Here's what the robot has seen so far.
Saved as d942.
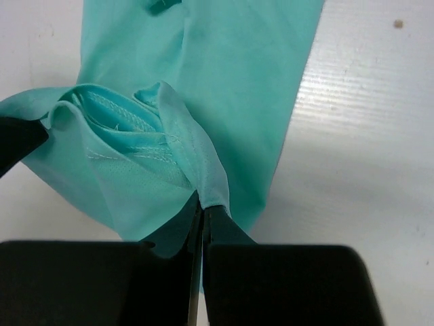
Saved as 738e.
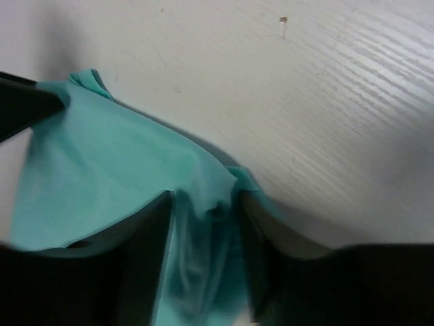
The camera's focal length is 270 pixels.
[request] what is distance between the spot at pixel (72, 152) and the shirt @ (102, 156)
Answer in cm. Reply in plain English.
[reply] Measured point to point, the spot at pixel (72, 152) and the shirt @ (102, 156) are 3.7 centimetres apart.
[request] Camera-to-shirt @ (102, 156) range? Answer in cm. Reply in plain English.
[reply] Looking through the camera, the shirt @ (102, 156) is about 20.2 centimetres away.
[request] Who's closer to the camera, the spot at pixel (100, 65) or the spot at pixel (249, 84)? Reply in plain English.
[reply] In the comparison between the spot at pixel (100, 65) and the spot at pixel (249, 84), the closer to the camera is the spot at pixel (249, 84).
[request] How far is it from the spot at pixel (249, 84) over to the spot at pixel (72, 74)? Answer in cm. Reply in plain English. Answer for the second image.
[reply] The vector from the spot at pixel (249, 84) to the spot at pixel (72, 74) has a length of 17.8 centimetres.
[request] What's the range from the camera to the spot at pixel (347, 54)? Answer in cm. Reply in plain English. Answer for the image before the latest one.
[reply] The distance from the camera to the spot at pixel (347, 54) is 19.7 centimetres.
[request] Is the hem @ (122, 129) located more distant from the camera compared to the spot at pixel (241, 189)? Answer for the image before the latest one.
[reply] Nope.
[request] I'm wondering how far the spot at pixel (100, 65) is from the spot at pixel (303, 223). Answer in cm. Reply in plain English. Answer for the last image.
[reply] Going straight from the spot at pixel (303, 223) to the spot at pixel (100, 65) covers 20.2 centimetres.
